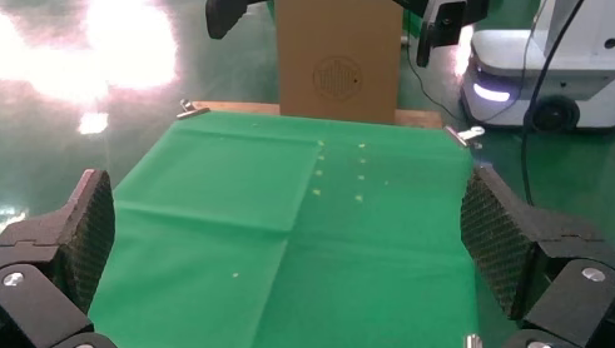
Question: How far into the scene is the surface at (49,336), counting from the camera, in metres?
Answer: Roughly 0.090 metres

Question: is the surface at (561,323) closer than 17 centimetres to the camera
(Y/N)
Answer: Y

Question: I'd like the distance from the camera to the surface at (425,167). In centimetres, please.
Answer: Roughly 111.4 centimetres

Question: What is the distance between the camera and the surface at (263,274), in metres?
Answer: Roughly 0.847 metres

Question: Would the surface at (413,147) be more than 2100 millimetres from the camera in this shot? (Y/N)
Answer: N

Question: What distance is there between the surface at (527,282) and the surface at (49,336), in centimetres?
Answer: Roughly 10.1 centimetres

